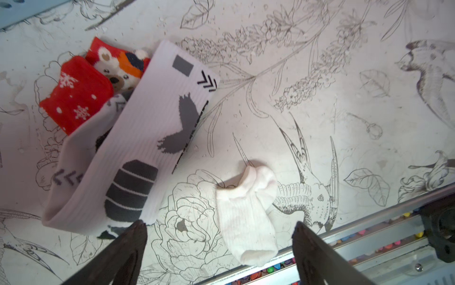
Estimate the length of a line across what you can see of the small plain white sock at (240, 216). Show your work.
Actual size ≈ 6.0 cm
Edges: (218, 216), (268, 216)
Apparent size = 268 - 218 = 50 px
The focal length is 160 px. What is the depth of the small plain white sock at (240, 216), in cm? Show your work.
Depth = focal length · actual size / apparent size = 160 · 6.0 / 50 = 19.2 cm
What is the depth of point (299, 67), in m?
0.209
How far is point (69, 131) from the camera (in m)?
0.181
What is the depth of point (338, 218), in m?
0.214
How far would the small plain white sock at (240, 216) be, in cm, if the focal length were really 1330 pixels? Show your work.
Depth = focal length · actual size / apparent size = 1330 · 6.0 / 50 = 159.6 cm
